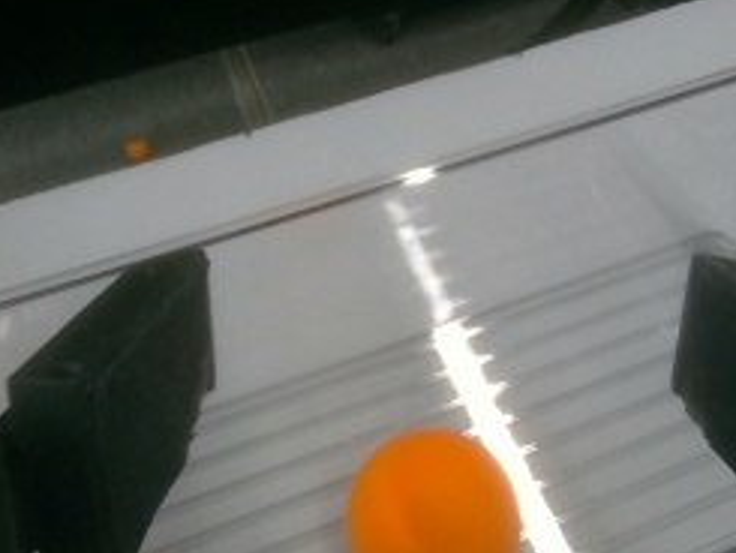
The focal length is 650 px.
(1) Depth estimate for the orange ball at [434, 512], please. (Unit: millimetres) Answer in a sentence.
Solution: From where the picture was taken, the orange ball at [434, 512] is about 152 mm away.
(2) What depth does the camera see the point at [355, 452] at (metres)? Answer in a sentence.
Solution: From the lens, the point at [355, 452] is about 0.187 m away.
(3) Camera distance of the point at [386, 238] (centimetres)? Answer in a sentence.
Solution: The point at [386, 238] sits 22.9 cm from the camera.
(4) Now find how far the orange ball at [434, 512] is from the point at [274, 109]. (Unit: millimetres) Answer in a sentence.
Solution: The estimated distance from the orange ball at [434, 512] to the point at [274, 109] is 1152 mm.
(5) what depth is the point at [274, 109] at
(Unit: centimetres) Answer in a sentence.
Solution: The camera sees the point at [274, 109] at a depth of 122.6 cm.
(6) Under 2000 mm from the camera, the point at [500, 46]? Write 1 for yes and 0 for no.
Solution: 1
